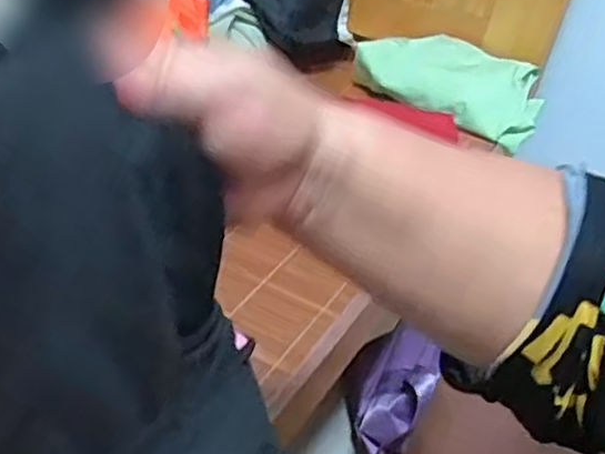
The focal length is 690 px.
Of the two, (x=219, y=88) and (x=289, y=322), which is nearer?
(x=219, y=88)

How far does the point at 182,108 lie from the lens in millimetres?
254

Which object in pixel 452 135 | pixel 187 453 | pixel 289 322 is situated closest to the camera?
pixel 187 453

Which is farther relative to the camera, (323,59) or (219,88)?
(323,59)

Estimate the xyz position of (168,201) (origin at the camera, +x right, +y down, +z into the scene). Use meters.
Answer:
(-0.049, -0.009, 0.250)

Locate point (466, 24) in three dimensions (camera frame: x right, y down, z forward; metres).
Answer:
(0.220, -0.273, 0.981)

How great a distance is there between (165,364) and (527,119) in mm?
686

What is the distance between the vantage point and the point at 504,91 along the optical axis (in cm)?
88.6

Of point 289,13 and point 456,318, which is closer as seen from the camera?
point 456,318

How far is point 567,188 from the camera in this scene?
358 mm

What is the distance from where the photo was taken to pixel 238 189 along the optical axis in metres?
0.283

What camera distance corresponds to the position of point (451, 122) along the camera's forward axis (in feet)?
2.788

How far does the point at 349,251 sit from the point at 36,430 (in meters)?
0.156

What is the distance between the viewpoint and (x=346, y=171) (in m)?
0.299

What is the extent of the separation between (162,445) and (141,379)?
1.13 inches

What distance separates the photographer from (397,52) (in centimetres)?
92.0

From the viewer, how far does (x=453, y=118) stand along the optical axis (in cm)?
85.0

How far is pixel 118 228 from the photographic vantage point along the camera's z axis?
0.246 m

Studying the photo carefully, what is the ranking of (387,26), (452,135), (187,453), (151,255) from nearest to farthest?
(151,255) < (187,453) < (452,135) < (387,26)

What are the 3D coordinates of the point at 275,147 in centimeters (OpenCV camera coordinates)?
(-1.1, -3.0, 26.7)

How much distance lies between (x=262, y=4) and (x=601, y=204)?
64.0 cm

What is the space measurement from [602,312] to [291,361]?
28.0 centimetres

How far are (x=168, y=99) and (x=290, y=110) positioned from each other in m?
0.049
